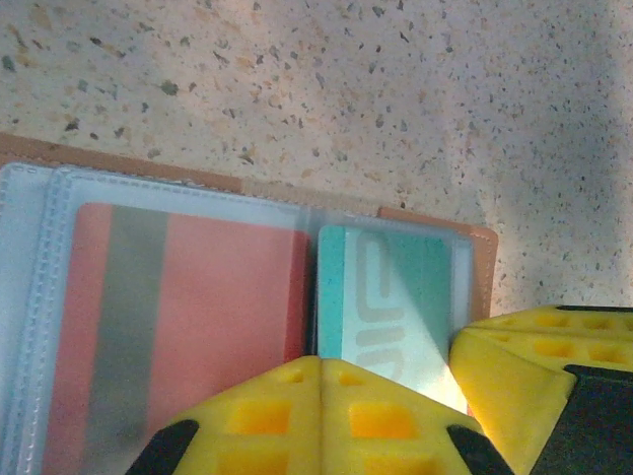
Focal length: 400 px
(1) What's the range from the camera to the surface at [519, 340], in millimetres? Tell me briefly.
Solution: Depth: 116 mm.
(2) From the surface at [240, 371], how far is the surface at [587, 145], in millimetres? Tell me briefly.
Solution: ~187 mm
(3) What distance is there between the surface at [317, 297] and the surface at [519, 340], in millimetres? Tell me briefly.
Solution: Best guess: 63 mm.
